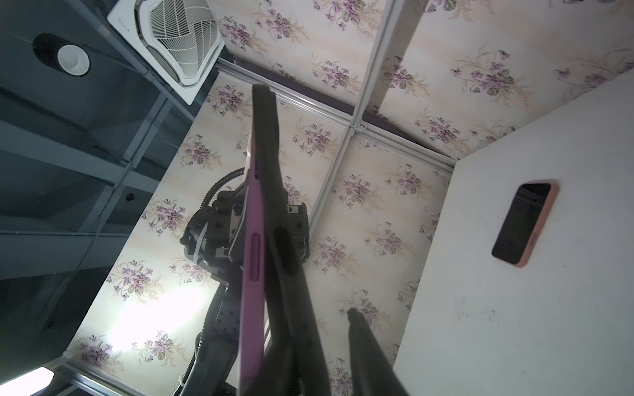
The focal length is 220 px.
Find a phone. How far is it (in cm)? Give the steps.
Location: (531, 205)
Endpoints: (507, 262), (541, 181)
Size in the image = sqrt((541 - 507)^2 + (262 - 181)^2) = 88 px
Real size: about 15.2 cm
Depth = focal length * real size / size in the image = 220 * 15.2 / 88 = 38.0 cm
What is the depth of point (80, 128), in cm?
223.6
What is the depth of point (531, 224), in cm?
39.1
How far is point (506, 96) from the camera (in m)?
0.518
